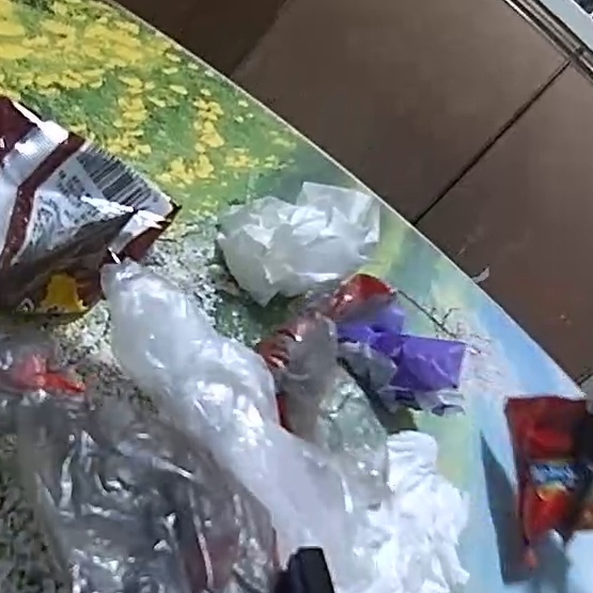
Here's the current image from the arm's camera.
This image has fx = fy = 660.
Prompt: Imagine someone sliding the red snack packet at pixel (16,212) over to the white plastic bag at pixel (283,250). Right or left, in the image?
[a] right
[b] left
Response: [a]

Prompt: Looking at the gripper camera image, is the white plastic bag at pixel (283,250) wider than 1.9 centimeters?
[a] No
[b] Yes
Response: [b]

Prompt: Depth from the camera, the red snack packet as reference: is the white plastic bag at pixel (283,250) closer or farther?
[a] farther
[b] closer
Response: [a]

